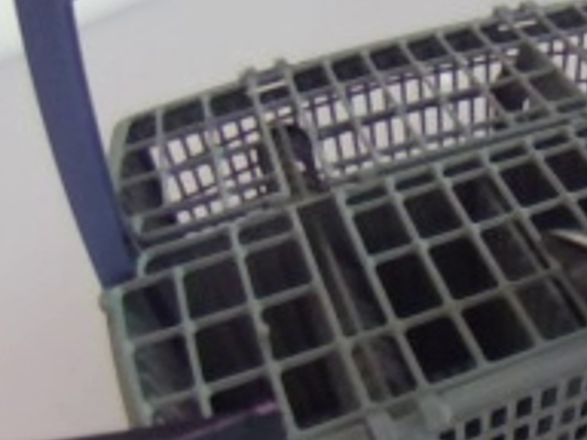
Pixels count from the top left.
1. How much extra depth does the surface at (99, 74) have over the surface at (444, 319)? Use a full sentence.
From the camera, the surface at (99, 74) is more distant than the surface at (444, 319) by 363 millimeters.
2. Given 100 millimeters, is the surface at (295, 368) nearer the camera than that? (yes/no)
no
3. What is the depth value of the surface at (172, 1)? Use a full sentence.
From the lens, the surface at (172, 1) is about 595 millimeters away.
4. Find the depth of the surface at (350, 62). Use a full sentence.
The estimated depth of the surface at (350, 62) from the camera is 238 millimeters.
5. How far are the surface at (99, 74) and the surface at (38, 160) from each other? Use a full sentence.
The 3D distance between the surface at (99, 74) and the surface at (38, 160) comes to 99 millimeters.
6. Estimate the camera's range to the surface at (38, 160). Use a full sentence.
Relative to the camera, the surface at (38, 160) sits at a depth of 459 millimeters.
7. Is the surface at (227, 187) less than 100 millimeters away from where the picture was taken? (yes/no)
no
8. Report the point-to-point distance between the surface at (295, 368) and the surface at (227, 187). Use a full sentence.
distance from the surface at (295, 368) to the surface at (227, 187) is roughly 67 millimeters
